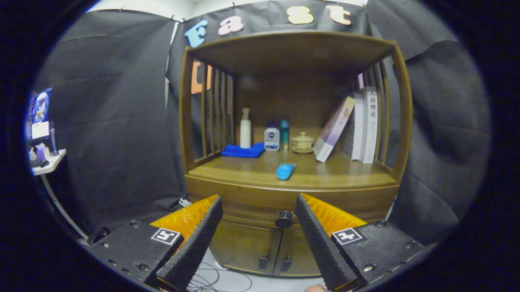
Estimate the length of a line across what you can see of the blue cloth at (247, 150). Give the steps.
Real size ≈ 16.2 cm
Edges: (221, 152), (264, 149)
Apparent size = sqrt((264 - 221)^2 + (152 - 149)^2) = 43 px
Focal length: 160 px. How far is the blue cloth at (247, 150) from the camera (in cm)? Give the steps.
Distance = focal length * real size / apparent size = 160 * 16.2 / 43 = 60.3 cm
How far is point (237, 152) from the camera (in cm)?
55.3
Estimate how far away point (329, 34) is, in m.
0.26
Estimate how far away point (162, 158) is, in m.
1.04
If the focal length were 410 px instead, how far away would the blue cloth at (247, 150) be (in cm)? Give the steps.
Distance = focal length * real size / apparent size = 410 * 16.2 / 43 = 154.5 cm
